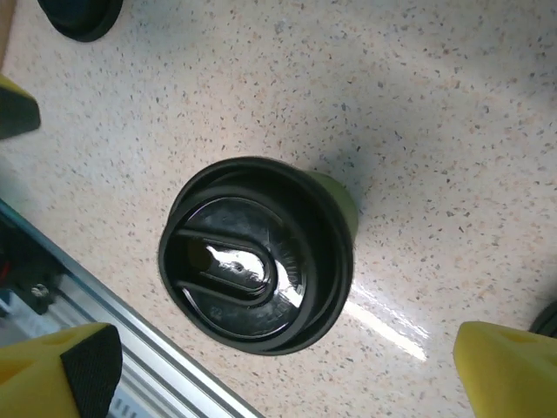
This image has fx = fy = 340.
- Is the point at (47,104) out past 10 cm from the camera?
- Yes.
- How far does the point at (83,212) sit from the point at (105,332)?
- 29 cm.
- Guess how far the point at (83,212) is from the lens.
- 34 cm.
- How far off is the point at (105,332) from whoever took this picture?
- 9 cm.
